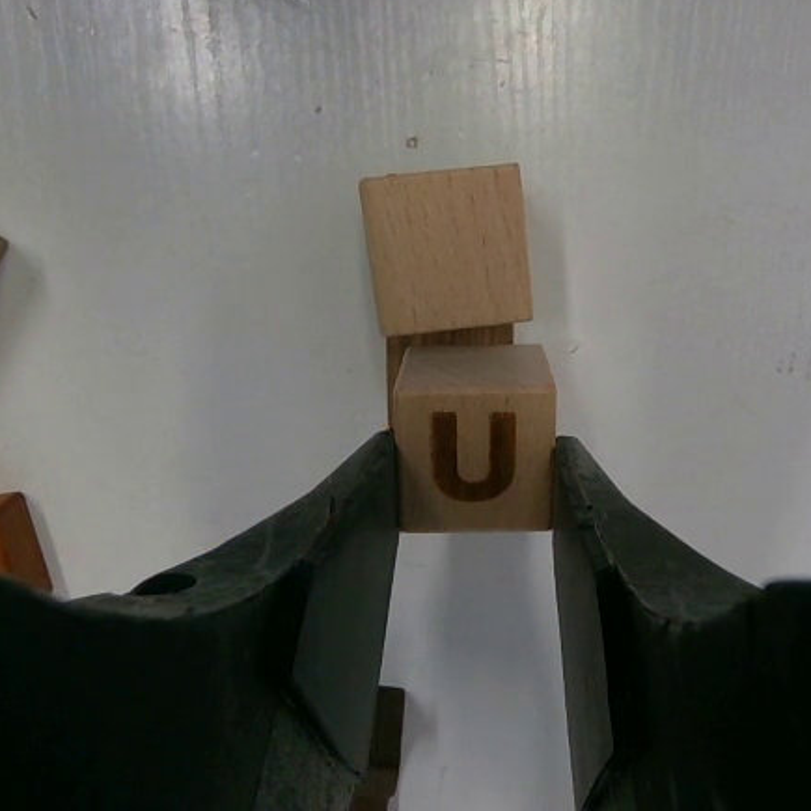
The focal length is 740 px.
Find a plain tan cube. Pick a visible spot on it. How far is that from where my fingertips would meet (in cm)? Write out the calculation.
Where the fingertips would meet: at (477, 451), depth ≈ 14.9 cm
Plain tan cube: at (442, 248), depth ≈ 13.5 cm
Ahead = object depth - fingertip depth = 13.5 - 14.9 = -1.4 cm
Right of the fingertips ≈ -0.6 cm
Down from the fingertips ≈ -3.9 cm
Straight-line distance = √(ahead² + right² + down²) = √((-1.4)² + (-0.6)² + (-3.9)²) = 4.2 cm
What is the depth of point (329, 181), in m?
0.173
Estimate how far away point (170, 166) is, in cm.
17.0
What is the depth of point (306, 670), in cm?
7.8
